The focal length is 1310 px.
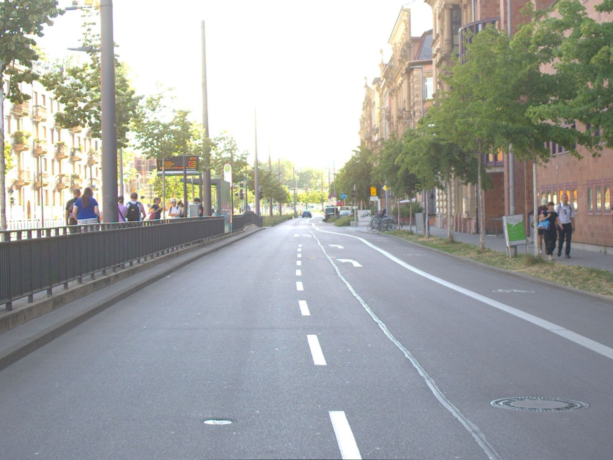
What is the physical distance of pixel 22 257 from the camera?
15.9m

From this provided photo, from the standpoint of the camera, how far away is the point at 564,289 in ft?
84.8

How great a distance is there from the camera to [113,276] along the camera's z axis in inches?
957

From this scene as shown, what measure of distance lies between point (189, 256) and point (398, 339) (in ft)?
75.4

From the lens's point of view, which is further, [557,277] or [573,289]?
[557,277]

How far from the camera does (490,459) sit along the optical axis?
826 cm

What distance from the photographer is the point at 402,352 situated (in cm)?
1435

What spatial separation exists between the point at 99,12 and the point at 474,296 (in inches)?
492

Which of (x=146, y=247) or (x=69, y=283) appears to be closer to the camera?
(x=69, y=283)

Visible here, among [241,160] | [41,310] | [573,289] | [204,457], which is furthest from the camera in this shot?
[241,160]

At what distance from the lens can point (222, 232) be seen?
5303cm

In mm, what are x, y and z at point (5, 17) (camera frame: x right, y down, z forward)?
(-4449, -3120, 19384)

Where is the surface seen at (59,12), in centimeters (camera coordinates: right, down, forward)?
(-348, -304, 1845)

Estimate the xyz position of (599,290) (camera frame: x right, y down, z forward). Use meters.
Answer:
(5.35, 1.09, 23.98)

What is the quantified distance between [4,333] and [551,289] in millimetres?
14003

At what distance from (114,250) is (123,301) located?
12.0ft

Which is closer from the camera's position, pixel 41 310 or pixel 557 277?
pixel 41 310

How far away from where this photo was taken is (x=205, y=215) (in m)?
48.6

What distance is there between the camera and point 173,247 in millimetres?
35021

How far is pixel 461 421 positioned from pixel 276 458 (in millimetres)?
2087

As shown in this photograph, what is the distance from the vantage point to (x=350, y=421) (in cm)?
969

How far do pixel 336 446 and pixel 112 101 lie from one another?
23.0 metres

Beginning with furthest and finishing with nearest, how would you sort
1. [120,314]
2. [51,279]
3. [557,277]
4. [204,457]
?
[557,277]
[120,314]
[51,279]
[204,457]
